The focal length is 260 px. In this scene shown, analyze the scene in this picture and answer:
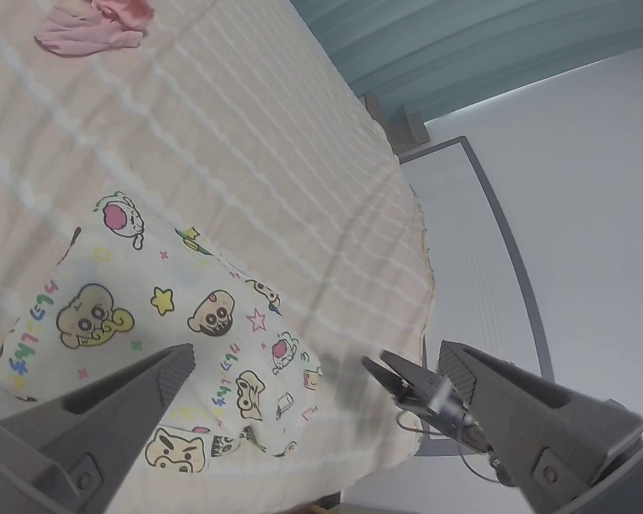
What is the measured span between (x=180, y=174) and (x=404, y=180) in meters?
0.92

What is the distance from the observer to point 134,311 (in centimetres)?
16.4

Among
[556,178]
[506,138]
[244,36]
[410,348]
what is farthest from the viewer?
[506,138]

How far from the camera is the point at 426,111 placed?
5.004ft

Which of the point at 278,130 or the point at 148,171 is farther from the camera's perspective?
the point at 278,130

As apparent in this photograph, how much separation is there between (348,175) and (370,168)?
0.17m

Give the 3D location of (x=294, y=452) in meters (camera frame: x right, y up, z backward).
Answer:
(-0.036, -0.277, -0.328)

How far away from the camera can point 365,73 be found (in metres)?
1.30

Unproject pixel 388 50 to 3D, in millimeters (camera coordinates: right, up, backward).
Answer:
(390, 1137, -1165)

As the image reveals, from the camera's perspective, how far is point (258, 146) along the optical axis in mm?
410

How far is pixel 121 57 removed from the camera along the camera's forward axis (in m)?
0.21

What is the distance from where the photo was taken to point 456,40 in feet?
3.48

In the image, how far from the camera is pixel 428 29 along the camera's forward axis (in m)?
1.02

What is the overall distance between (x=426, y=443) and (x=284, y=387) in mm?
800

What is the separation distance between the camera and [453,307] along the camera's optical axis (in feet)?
3.15

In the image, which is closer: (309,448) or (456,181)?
(309,448)

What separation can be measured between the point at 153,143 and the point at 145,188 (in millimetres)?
58

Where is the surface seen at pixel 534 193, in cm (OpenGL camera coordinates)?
(95.9, 25.2, -95.6)

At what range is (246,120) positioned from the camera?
0.40 metres

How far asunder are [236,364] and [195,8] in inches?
22.66

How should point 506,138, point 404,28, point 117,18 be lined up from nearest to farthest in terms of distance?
1. point 117,18
2. point 404,28
3. point 506,138

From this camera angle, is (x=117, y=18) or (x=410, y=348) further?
(x=410, y=348)

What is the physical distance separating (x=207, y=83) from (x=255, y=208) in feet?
0.70
